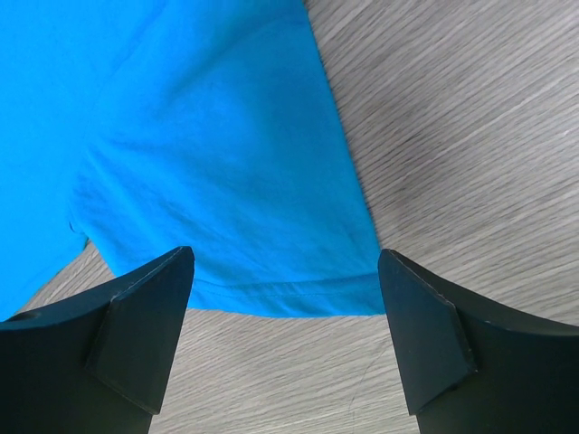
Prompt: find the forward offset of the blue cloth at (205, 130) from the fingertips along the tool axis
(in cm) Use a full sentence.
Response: Ignoring sideways offset, the blue cloth at (205, 130) is ahead of the fingertips along the gripper's axis by 6 centimetres.

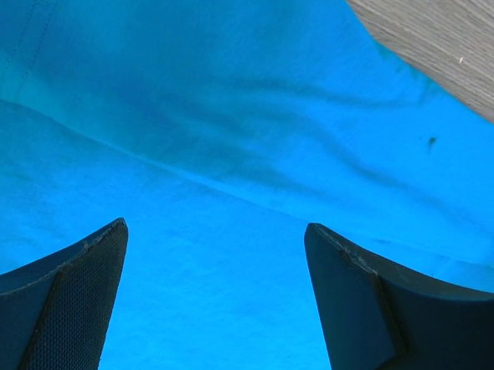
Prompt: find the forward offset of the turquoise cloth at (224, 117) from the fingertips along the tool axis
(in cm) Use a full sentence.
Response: Ignoring sideways offset, the turquoise cloth at (224, 117) is ahead of the fingertips along the gripper's axis by 6 centimetres.

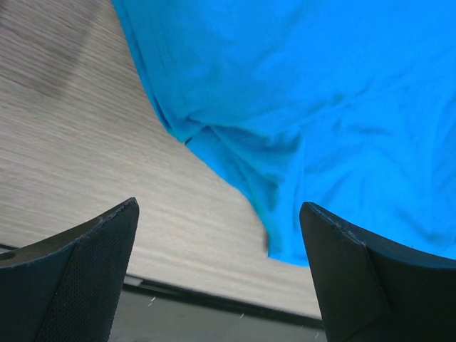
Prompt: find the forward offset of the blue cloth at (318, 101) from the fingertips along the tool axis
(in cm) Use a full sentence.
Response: Ignoring sideways offset, the blue cloth at (318, 101) is ahead of the fingertips along the gripper's axis by 12 centimetres.

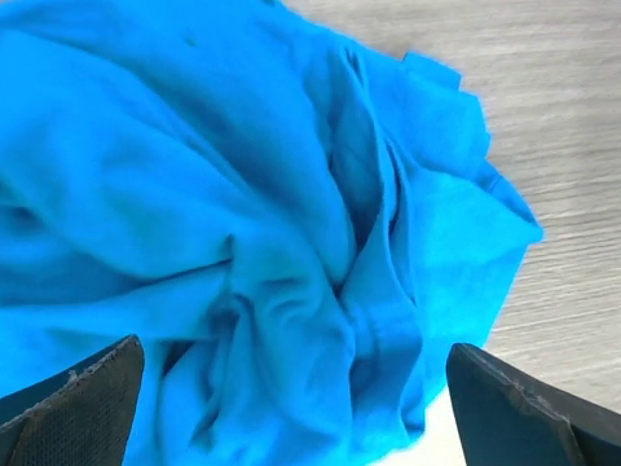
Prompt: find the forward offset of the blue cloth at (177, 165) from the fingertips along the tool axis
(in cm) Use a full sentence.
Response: Ignoring sideways offset, the blue cloth at (177, 165) is ahead of the fingertips along the gripper's axis by 4 centimetres.

